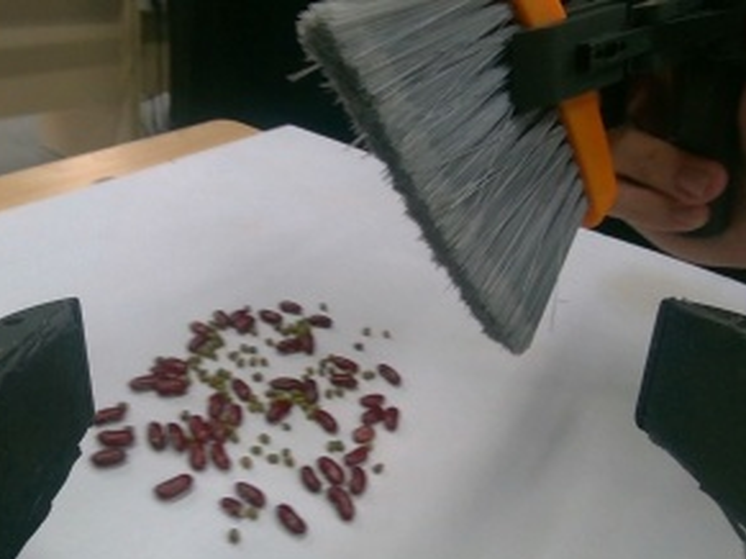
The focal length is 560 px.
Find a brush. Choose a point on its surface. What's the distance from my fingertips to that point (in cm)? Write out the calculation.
Where the fingertips would meet: at (355, 339), depth ~ 11.2 cm
Brush: at (498, 165), depth ~ 17.5 cm
Forward = object depth - fingertip depth = 17.5 - 11.2 = 6.3 cm
Right of the fingertips ~ 5.1 cm
Down from the fingertips ~ -5.1 cm
Distance = sqrt(forward**2 + right**2 + down**2) = sqrt(6.3**2 + 5.1**2 + (-5.1)**2) = 9.6 cm
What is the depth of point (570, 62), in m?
0.17
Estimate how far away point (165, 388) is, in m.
0.28
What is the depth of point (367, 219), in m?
0.49
